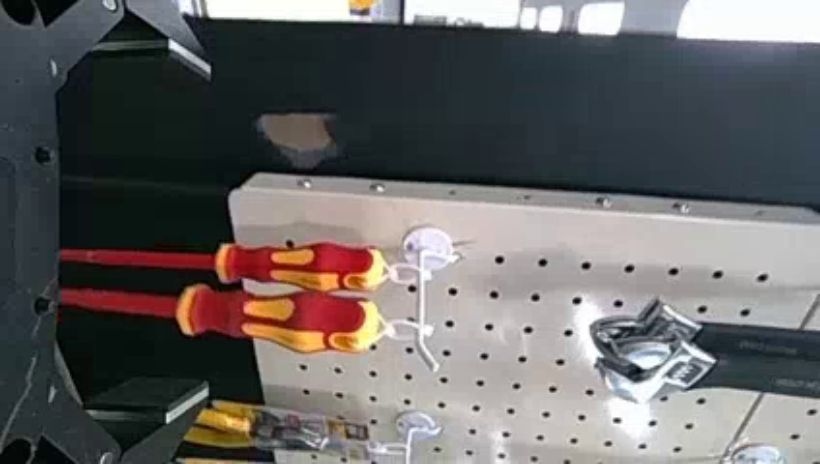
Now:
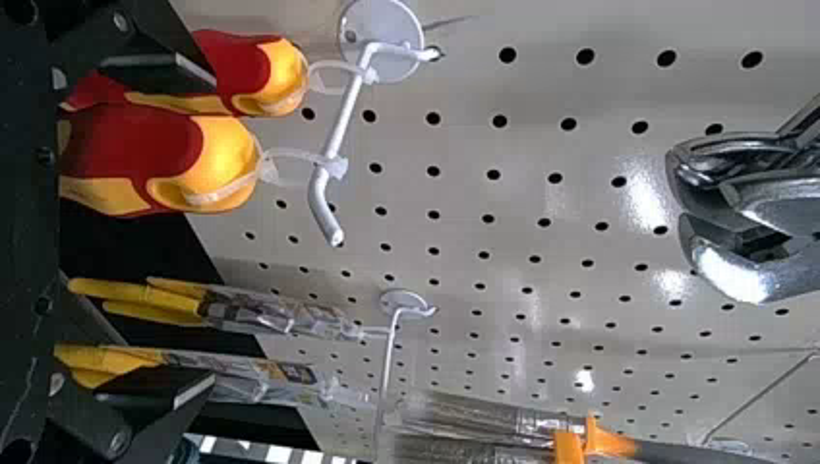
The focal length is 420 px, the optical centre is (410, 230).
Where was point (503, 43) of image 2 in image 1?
[497, 253]
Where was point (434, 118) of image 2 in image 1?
[453, 291]
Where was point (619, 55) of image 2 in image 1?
[561, 263]
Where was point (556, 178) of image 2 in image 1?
[529, 330]
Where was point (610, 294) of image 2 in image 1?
[570, 414]
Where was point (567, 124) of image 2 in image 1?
[534, 297]
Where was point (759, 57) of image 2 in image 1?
[632, 267]
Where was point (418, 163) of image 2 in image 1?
[440, 318]
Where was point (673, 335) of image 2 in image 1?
[620, 448]
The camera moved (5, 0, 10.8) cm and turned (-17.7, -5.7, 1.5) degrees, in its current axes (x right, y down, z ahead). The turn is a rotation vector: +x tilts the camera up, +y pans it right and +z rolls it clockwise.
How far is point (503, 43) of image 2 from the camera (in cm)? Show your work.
In image 1: (497, 253)
Lens distortion: small
With the camera's turn undone = (497, 253) rotated by (17.7, 5.7, -1.5) degrees = (544, 117)
Parallax in y = 117 − 43 = 74 px
Pixels from centre = 117 − 230 = -113 px
Depth = (focal length × move down − pixels from centre × move ahead) / parallax = (420 × 0 − (-113) × 10.8) / 74 = (0 − (-1220.4)) / 74 = 1220.4 / 74 = 16.5 cm
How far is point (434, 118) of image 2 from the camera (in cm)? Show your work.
In image 1: (453, 291)
Lens distortion: small
With the camera's turn undone = (453, 291) rotated by (17.7, 5.7, -1.5) degrees = (496, 158)
Parallax in x = 496 − 434 = 62 px
Pixels from centre = 496 − 410 = 86 px
Depth = (focal length × move right − pixels from centre × move ahead) / parallax = (420 × 5 − 86 × 10.8) / 62 = (2100 − 928.8) / 62 = 1171.2 / 62 = 18.9 cm
